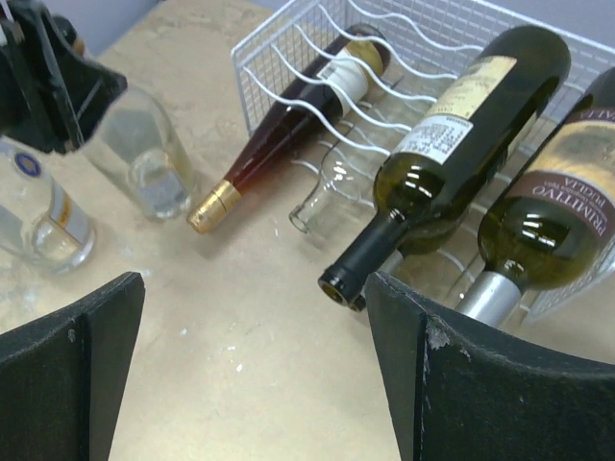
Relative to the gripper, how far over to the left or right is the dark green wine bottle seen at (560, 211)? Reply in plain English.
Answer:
The horizontal offset in the image from the tool tip to the dark green wine bottle seen at (560, 211) is 199 mm right.
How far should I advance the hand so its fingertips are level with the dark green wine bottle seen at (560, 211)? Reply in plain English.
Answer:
Measured along the approach axis, the fingertips are short of the dark green wine bottle seen at (560, 211) by 100 mm.
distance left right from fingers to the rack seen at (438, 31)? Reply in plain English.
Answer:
Relative to the jaws, the side-to-side position of the rack is 195 mm right.
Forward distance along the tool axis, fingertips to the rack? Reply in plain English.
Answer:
To be level with the rack, the gripper must still advance 368 mm.
